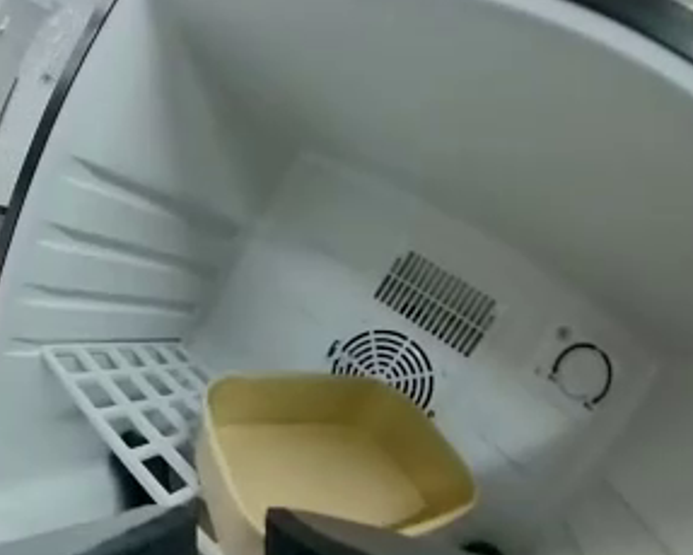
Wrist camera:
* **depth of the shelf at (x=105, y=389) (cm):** 19.4
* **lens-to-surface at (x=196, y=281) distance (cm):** 31.3
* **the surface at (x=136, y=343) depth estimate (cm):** 27.4
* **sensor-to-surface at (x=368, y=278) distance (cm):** 31.5
